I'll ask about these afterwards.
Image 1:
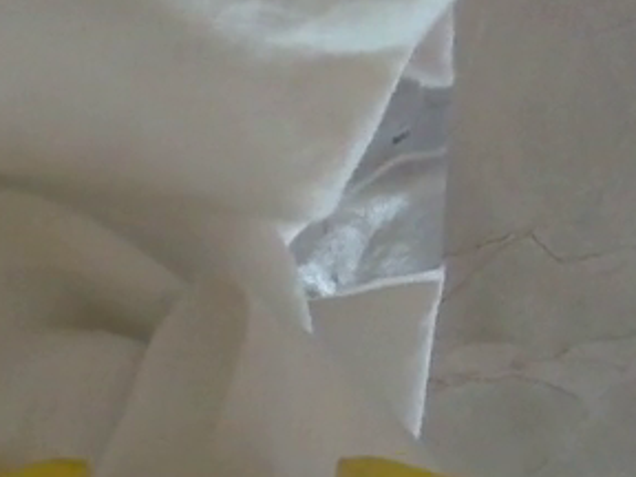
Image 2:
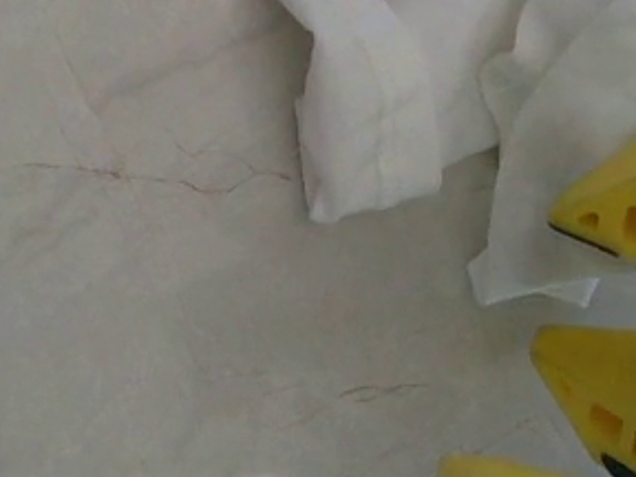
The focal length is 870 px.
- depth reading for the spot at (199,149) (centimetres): 22.5
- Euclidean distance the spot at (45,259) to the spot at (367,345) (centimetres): 10.1
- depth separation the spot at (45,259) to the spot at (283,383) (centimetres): 4.1
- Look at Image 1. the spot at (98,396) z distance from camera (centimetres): 11.0
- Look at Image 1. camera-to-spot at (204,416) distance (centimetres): 10.4
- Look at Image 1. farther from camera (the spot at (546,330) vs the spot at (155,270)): spot at (546,330)
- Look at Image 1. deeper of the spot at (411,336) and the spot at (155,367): spot at (411,336)
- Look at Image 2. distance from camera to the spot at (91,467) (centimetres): 21.6
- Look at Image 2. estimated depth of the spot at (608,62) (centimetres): 23.9
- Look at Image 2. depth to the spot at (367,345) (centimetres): 26.1
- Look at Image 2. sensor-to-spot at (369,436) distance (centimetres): 26.4
